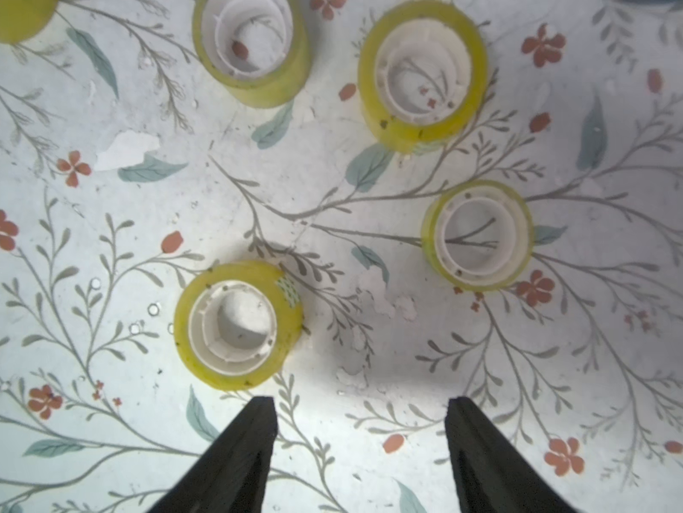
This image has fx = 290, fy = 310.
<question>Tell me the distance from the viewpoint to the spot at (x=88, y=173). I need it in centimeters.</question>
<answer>13.9 cm.</answer>
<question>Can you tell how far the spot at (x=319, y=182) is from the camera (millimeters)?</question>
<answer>129 mm.</answer>
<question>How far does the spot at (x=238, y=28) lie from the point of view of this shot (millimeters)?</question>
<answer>128 mm.</answer>
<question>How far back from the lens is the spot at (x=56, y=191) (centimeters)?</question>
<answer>14.1 cm.</answer>
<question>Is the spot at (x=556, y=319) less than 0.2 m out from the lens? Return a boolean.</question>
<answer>True</answer>
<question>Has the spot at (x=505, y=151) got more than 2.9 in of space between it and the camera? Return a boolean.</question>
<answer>True</answer>
